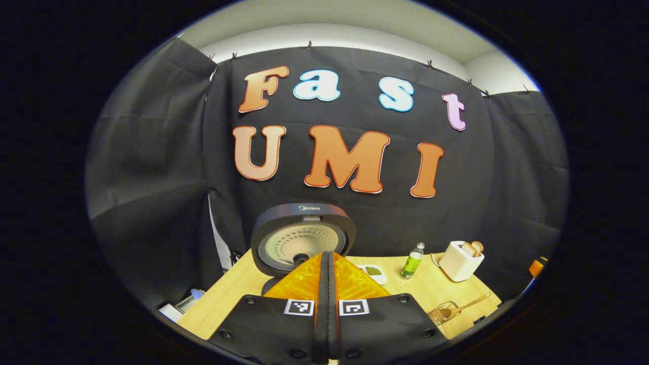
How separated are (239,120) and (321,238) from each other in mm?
836

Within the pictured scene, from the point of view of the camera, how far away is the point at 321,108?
0.700 meters

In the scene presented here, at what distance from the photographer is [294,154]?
2.467 ft

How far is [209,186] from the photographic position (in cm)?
85.4

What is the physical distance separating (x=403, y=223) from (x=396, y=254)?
226 mm

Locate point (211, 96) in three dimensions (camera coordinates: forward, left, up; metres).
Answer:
(0.713, 0.747, 0.670)

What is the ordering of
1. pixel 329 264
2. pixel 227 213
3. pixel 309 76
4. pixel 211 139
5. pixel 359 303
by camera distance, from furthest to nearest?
pixel 227 213 → pixel 211 139 → pixel 309 76 → pixel 329 264 → pixel 359 303

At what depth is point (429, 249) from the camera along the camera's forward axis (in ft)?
2.531

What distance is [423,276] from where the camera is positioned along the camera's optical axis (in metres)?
0.532

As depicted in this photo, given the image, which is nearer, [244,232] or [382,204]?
[382,204]

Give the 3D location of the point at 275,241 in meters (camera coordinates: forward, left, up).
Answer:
(0.302, 0.100, -0.130)

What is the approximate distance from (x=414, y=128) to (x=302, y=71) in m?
0.679

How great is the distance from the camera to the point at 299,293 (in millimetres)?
77

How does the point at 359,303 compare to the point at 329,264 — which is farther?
the point at 329,264

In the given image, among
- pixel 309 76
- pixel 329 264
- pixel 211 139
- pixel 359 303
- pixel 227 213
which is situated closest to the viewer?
pixel 359 303

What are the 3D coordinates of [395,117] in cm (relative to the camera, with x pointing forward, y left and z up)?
(67.2, -34.8, 37.3)

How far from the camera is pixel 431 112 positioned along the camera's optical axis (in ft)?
2.108

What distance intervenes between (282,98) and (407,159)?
2.368 ft

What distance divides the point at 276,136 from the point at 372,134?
0.460 meters

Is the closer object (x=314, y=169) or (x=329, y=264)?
(x=329, y=264)

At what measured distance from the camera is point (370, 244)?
2.620 ft

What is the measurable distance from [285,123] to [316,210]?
0.621m

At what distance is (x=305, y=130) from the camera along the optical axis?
2.376 feet
